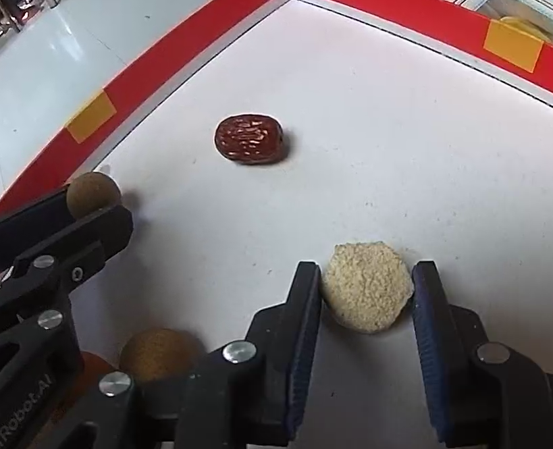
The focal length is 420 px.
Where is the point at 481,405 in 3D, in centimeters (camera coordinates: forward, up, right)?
(6.7, -3.6, 3.7)

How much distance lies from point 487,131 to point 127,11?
246.1 cm

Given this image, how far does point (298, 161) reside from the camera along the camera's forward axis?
16.2 centimetres

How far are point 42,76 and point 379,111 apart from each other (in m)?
2.47

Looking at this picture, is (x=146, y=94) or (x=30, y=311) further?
(x=146, y=94)

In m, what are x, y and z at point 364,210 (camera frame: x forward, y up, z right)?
(0.145, 0.005, 0.031)

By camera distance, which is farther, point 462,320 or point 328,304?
point 328,304

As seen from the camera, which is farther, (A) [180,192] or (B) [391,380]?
(A) [180,192]

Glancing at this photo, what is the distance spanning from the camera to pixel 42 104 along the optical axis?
185.4 centimetres

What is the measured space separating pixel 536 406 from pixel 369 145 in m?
0.12

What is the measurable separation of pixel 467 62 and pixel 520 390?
0.15 meters

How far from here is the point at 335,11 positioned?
0.20 metres

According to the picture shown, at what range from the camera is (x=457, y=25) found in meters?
0.15

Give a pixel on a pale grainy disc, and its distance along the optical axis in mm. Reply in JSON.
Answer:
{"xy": [366, 295], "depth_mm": 115}

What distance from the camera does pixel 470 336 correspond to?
8.4cm

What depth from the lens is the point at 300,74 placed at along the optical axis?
18.5 centimetres

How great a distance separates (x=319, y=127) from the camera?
167 millimetres

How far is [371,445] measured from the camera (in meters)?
0.11
